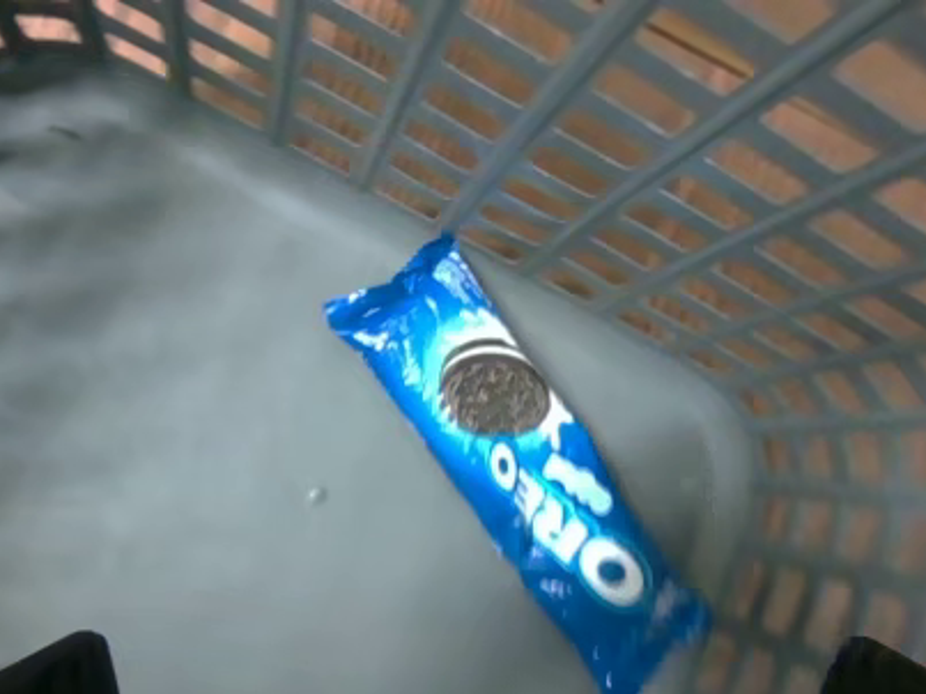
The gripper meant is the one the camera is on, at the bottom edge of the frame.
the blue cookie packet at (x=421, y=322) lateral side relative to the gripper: left
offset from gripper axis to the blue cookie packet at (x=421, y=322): 0.016 m to the left, 0.022 m down
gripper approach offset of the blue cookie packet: 0.200 m
